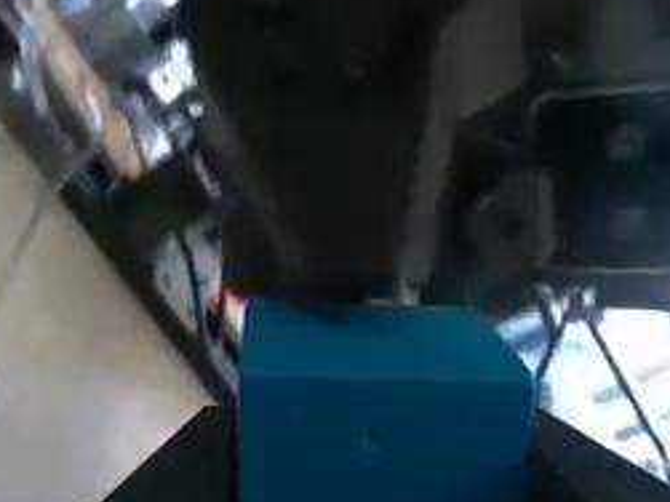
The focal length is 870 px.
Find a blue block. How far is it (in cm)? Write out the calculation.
Position in the image: (383, 463)
Endpoints: (239, 460), (527, 471)
Span in the image = √((527 - 239)² + (471 - 460)²) = 288 px
Actual span ≈ 3.0 cm
Depth = focal length × actual span / span in the image = 870 × 3.0 / 288 = 9.1 cm
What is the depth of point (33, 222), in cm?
54.7
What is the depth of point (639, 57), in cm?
23.8
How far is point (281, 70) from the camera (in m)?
0.132
